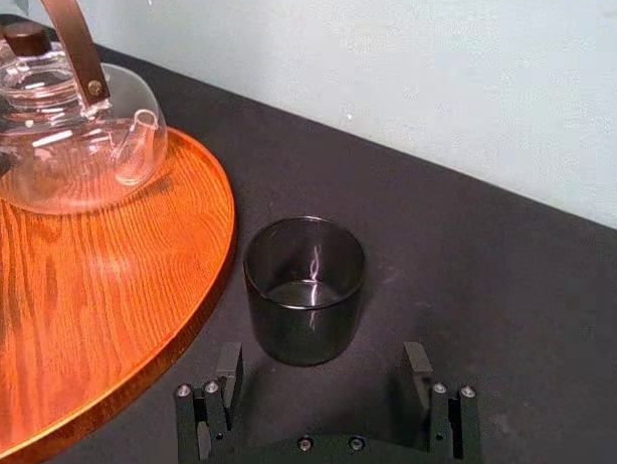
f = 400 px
The round orange-brown wooden tray near (86, 321) sits 0.244 metres from the camera.
Along the camera's viewing axis, the point at (516, 56) is 0.293 metres out.
The camera is separated from the point at (1, 40) by 0.303 metres.
The z-distance from the camera to the point at (13, 159) is 0.271 metres.
The estimated depth of the point at (153, 145) from the camera is 0.291 metres.
In the real scene, the point at (340, 209) and the round orange-brown wooden tray near (86, 321) are separated by 0.198 metres, point to point.
Looking through the camera, the point at (72, 217) is about 0.312 metres away.
